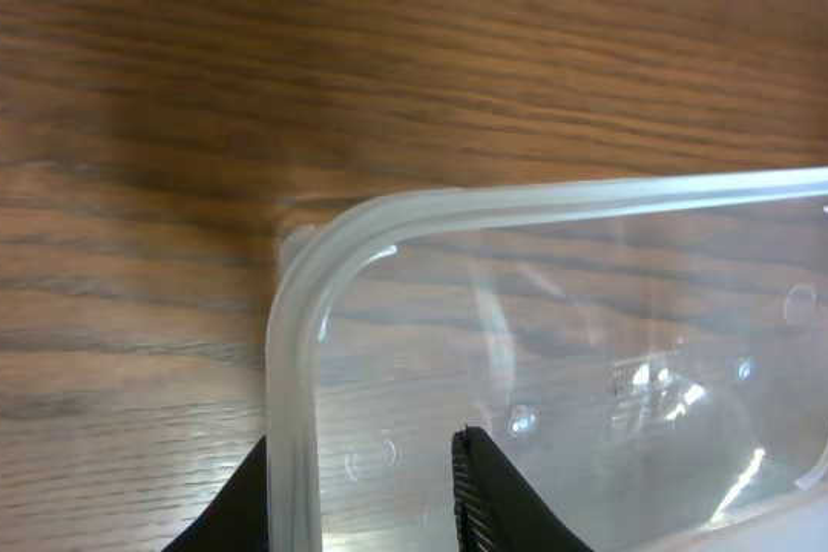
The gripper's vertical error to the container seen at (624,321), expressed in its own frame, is 37 mm down.
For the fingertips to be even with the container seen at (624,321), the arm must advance 109 mm.
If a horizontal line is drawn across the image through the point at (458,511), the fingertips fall above it.
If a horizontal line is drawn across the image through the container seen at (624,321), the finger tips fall below it.
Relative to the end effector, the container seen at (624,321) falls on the right.
